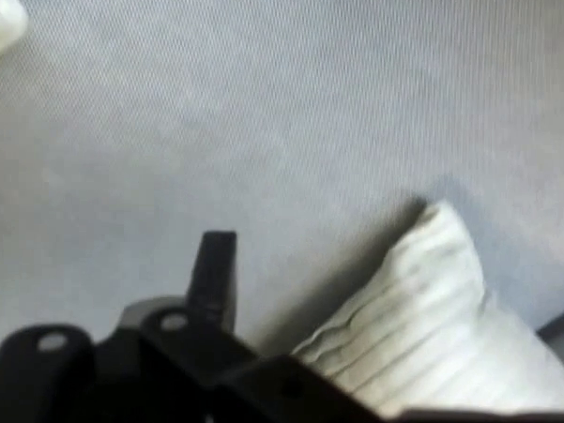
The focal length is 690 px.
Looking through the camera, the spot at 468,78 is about 33.1 centimetres away.
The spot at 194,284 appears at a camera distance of 13.1 centimetres.
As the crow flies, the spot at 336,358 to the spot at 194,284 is 27.3 centimetres.
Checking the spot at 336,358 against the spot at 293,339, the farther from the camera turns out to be the spot at 293,339.
